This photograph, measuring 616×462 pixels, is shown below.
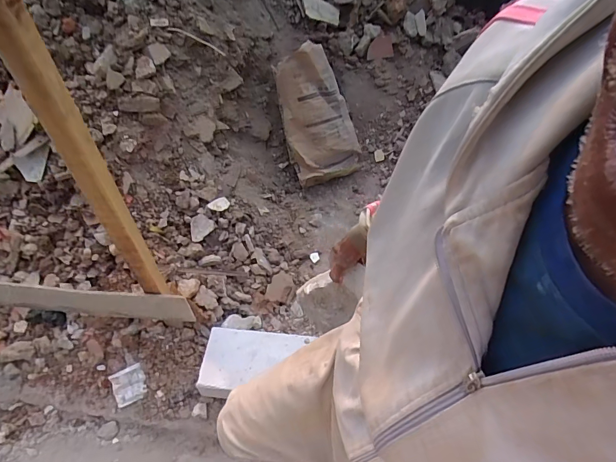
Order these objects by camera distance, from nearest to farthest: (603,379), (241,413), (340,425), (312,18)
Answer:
(603,379) < (340,425) < (241,413) < (312,18)

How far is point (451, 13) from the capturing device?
2429 mm

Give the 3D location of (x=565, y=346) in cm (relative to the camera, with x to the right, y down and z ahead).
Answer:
(11.6, 5.2, 17.5)

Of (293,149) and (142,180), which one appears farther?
(293,149)

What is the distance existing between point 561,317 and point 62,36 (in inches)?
72.09

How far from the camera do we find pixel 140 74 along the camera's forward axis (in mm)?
1417

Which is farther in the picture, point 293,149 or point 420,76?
point 420,76

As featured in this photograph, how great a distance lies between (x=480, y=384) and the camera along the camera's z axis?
21.9 cm

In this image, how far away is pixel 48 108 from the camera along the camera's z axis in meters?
0.668

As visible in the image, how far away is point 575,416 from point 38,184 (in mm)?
1738

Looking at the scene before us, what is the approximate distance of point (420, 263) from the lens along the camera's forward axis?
281mm

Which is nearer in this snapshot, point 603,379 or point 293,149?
point 603,379

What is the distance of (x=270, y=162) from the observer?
1.967 meters

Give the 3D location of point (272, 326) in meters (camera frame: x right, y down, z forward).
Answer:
(-0.133, 0.362, 1.470)

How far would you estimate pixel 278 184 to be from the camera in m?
1.926

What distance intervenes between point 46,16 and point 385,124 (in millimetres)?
1660

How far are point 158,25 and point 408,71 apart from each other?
147.5 cm

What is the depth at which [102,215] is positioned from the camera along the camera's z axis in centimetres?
87.2

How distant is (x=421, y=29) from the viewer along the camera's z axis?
2391 millimetres

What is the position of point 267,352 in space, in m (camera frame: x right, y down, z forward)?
(-0.136, 0.403, 1.290)

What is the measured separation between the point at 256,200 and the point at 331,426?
48.75 inches

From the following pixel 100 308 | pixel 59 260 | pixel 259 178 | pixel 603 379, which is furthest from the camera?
pixel 259 178

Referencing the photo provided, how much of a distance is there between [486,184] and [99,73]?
1593mm
